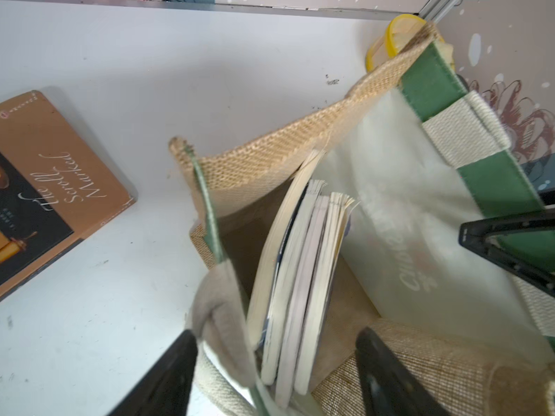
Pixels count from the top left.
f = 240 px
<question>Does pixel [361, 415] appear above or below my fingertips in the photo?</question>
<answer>In the photo, pixel [361, 415] is below the fingertips.</answer>
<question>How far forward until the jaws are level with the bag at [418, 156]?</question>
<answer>The fingertips would come level with the bag after a forward move of 125 mm.</answer>
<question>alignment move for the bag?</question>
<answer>In the wrist camera view, aligning the jaws with the bag takes a move of 116 mm right and 35 mm up.</answer>
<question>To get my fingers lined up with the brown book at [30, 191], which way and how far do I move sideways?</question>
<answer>The TCP must translate sideways to align with the brown book, by 252 mm left.</answer>
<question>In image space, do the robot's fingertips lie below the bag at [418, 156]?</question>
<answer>Yes.</answer>
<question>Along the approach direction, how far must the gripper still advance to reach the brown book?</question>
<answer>The brown book lies ahead of the gripper tips, along the gripper axis, by 160 mm.</answer>
